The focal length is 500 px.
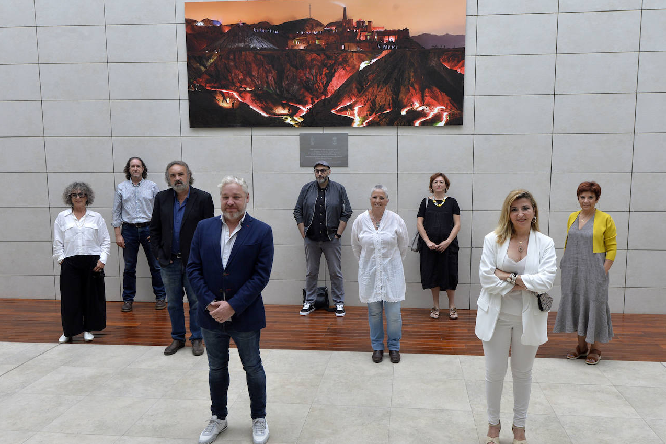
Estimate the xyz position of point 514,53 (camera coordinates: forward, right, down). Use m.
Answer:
(5.95, 2.14, -1.98)

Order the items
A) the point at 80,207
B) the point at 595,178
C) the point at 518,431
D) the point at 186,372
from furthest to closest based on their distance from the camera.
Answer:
the point at 595,178 → the point at 80,207 → the point at 186,372 → the point at 518,431

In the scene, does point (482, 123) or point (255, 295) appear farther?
point (482, 123)

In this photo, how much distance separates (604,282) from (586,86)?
8.84ft

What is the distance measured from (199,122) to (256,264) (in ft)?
12.6

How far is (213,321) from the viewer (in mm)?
3062

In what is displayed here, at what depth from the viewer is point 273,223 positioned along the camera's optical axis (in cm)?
649

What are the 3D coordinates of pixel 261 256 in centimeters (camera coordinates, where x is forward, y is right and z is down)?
(309, -44, 21)

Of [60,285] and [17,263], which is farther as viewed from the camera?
[17,263]

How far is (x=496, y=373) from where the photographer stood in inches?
118

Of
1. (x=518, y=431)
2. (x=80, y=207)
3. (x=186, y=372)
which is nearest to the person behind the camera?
(x=518, y=431)

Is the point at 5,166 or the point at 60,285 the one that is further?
the point at 5,166

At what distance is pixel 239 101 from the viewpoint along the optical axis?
6.35 m

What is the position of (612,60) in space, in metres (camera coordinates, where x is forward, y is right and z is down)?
(5.81, 3.23, -1.86)

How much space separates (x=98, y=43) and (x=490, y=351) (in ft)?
19.7

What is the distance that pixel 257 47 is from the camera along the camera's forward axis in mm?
6260

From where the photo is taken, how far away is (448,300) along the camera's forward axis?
6.15 m

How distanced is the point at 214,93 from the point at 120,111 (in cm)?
125

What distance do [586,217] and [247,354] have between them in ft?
10.3

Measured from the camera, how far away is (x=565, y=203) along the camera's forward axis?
6.04 m

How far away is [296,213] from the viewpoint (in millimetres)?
6168

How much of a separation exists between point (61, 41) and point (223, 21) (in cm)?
212

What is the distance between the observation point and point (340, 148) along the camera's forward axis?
20.6ft
